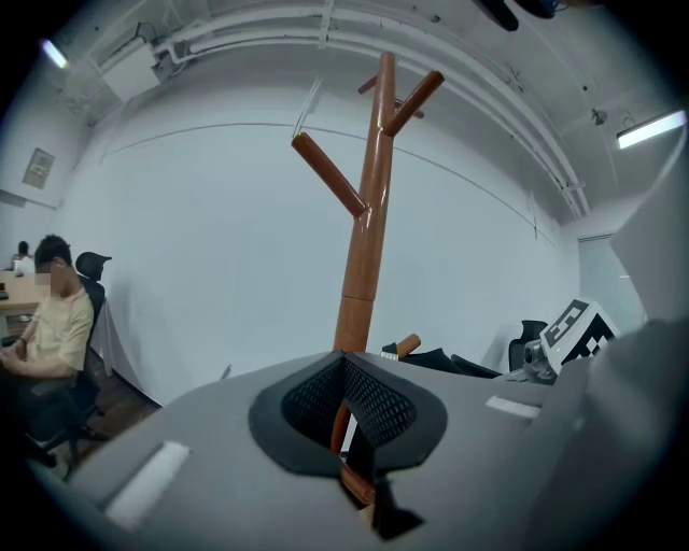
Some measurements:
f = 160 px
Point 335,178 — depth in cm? Estimated at 13.4 centimeters.
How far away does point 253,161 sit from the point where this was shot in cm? About 74.9 centimeters from the camera.
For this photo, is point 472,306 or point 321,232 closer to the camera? The nearer one is point 321,232.
